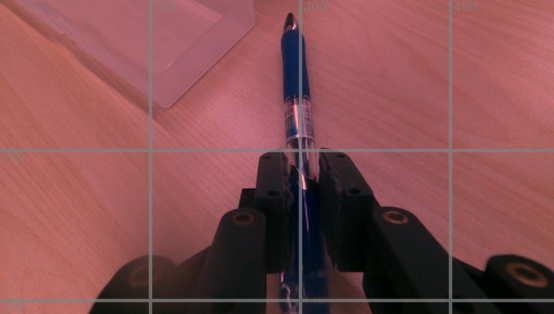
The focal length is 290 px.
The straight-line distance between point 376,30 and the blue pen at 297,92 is 0.072 m.
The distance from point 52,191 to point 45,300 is 0.045 m.
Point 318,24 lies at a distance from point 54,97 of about 0.146 m.
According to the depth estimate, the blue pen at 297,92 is 0.113 m from the camera.
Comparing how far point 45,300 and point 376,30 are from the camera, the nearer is point 45,300.
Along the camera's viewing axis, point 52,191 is 0.127 m out.
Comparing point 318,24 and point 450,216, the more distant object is point 318,24.
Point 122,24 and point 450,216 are 0.198 m apart.
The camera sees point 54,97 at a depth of 0.149 m.
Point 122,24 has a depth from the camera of 0.167 m.
